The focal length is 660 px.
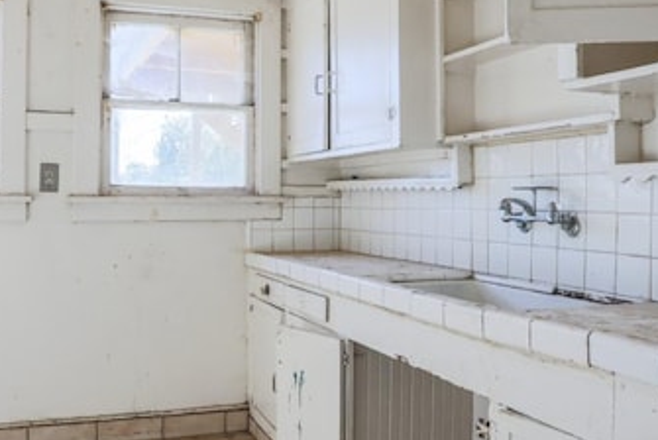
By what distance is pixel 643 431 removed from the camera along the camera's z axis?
1299mm

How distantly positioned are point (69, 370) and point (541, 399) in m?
2.38

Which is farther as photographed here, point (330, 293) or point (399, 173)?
point (399, 173)

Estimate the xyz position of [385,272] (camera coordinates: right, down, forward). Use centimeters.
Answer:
(21, 20, 257)

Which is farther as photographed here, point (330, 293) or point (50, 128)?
point (50, 128)

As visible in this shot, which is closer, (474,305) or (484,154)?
(474,305)

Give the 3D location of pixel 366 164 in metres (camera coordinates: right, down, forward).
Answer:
(0.17, -0.28, 3.31)

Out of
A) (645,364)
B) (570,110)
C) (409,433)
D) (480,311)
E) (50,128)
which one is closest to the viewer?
(645,364)

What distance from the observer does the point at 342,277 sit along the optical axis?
94.5 inches

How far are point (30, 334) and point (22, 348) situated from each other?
7cm

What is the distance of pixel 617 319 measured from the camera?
159 centimetres

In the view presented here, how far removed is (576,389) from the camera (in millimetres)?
1442

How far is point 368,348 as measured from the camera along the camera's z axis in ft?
7.88

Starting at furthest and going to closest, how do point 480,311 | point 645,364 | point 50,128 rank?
point 50,128 > point 480,311 > point 645,364

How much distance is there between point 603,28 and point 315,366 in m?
1.53

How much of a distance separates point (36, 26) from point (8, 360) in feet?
5.29

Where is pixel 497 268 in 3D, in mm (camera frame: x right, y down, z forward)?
(591, 171, 2478)

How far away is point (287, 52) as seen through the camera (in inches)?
137

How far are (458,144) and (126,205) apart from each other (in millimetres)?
1621

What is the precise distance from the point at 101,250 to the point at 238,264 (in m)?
0.71

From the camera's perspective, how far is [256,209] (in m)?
3.44

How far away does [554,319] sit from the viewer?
1.54 metres

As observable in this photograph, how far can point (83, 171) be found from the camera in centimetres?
310
